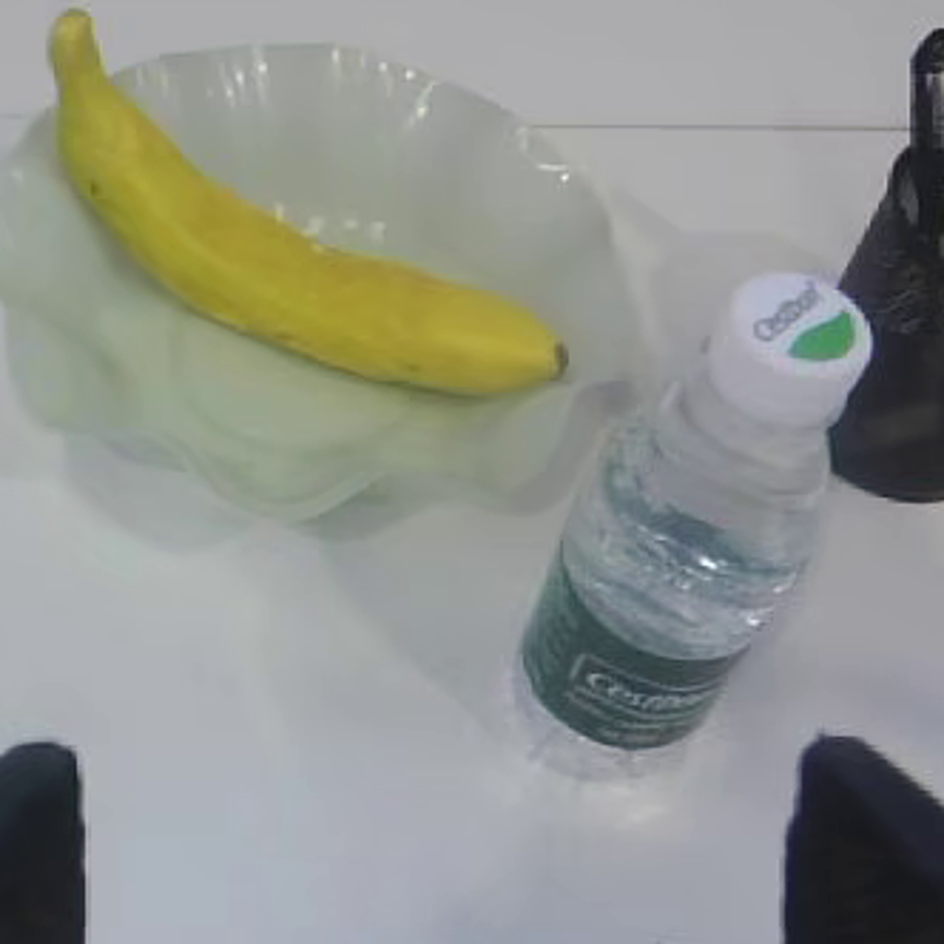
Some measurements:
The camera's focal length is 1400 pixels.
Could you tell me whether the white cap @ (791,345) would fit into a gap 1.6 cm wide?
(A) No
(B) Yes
A
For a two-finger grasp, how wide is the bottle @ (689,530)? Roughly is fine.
5 cm
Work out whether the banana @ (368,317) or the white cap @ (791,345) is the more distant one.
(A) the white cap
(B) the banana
B
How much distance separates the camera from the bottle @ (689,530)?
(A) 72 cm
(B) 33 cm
B
